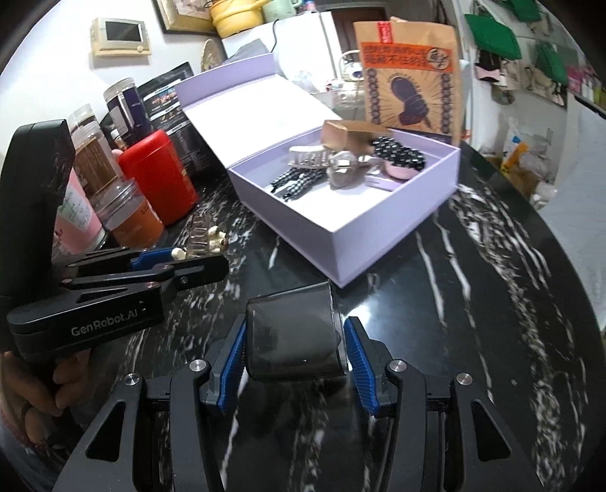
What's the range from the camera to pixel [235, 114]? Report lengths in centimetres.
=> 34.0 centimetres.
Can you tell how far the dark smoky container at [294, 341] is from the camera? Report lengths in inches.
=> 3.7 inches.
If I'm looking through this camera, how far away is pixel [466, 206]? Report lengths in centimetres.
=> It's 22.6 centimetres away.
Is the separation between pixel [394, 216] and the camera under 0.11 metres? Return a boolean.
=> false
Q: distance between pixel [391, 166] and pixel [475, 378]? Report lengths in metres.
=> About 0.240 metres, straight-line.
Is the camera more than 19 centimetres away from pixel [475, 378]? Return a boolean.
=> false
